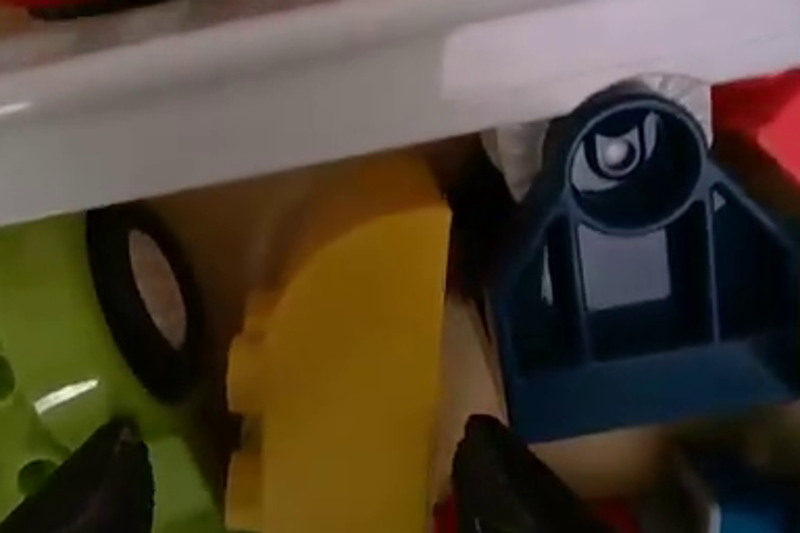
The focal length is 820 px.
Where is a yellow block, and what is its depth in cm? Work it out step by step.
Location: (334, 354)
Opposite edges: (230, 399), (436, 411)
Size in the image = √((436 - 230)² + (411 - 399)²) = 206 px
Real size ≈ 2.3 cm
Distance from the camera = focal length · real size / size in the image = 820 · 2.3 / 206 = 9.2 cm
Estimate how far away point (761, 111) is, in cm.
8.5
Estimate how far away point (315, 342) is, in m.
0.09
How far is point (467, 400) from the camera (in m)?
0.11
